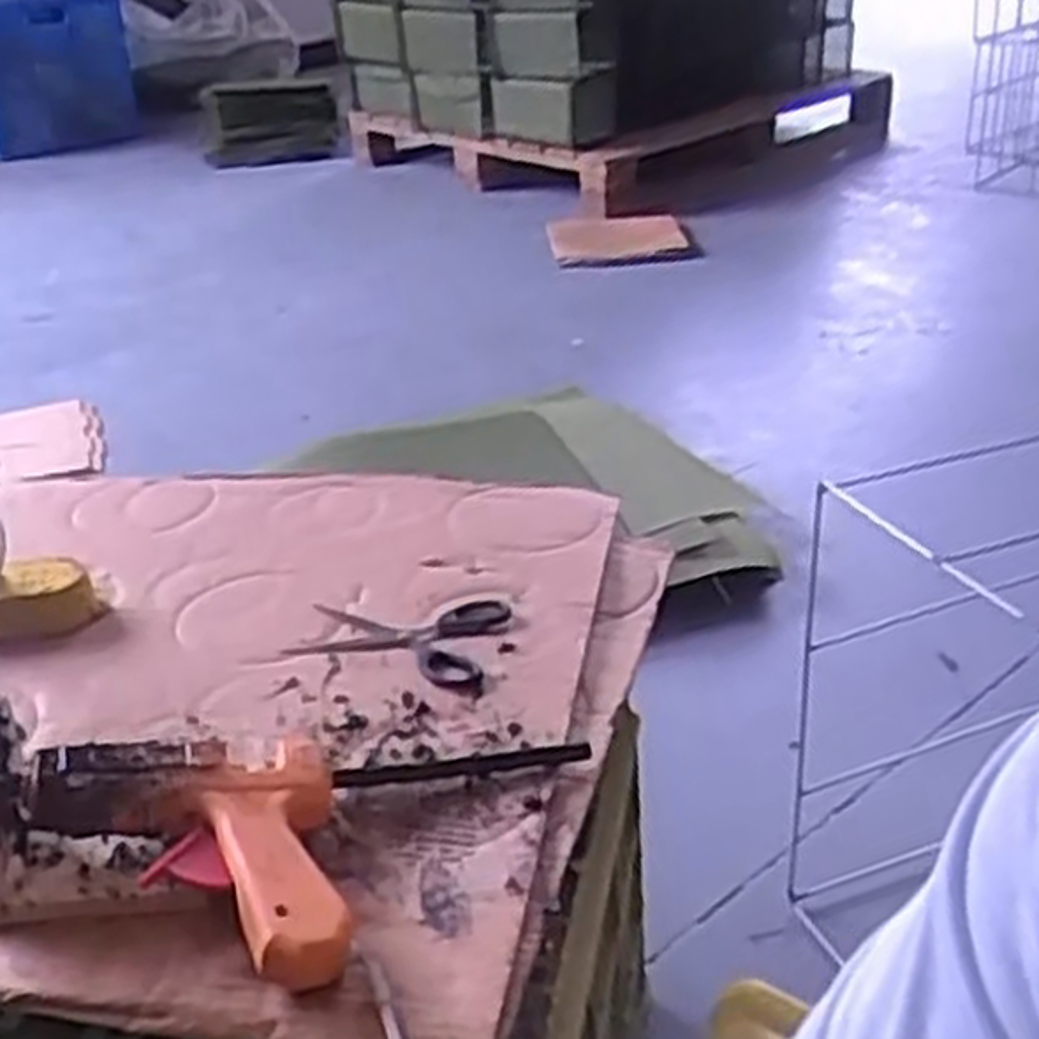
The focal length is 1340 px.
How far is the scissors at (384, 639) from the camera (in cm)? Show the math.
Opposite edges: (317, 610), (513, 610)
True size across the line of sight ≈ 13.2 cm
Size in the image = 513 − 317 = 196 px
Depth = focal length × true size / size in the image = 1340 × 13.2 / 196 = 90.2 cm
